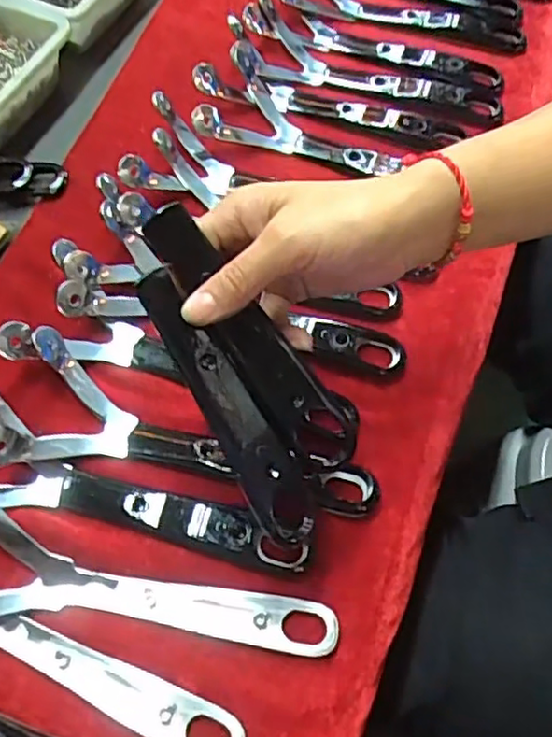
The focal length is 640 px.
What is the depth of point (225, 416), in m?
0.291
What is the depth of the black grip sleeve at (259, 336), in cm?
30.7
